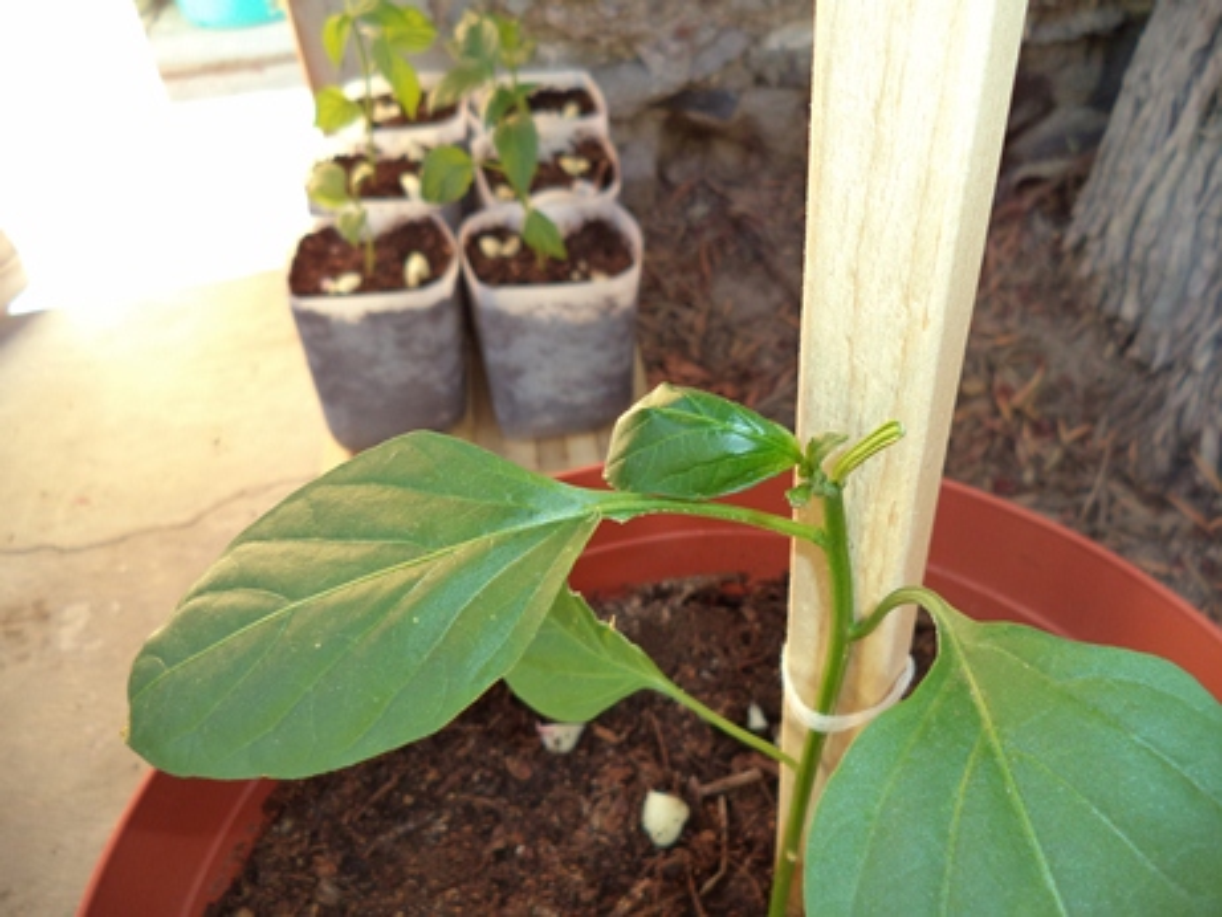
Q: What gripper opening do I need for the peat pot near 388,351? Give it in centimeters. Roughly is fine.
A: 7
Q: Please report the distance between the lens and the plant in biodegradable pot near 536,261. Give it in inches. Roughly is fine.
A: 23
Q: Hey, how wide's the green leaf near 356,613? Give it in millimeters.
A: 57
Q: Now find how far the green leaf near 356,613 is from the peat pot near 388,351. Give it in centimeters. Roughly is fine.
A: 26
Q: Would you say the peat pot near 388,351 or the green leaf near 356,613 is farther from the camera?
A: peat pot
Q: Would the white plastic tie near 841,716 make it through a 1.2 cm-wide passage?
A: no
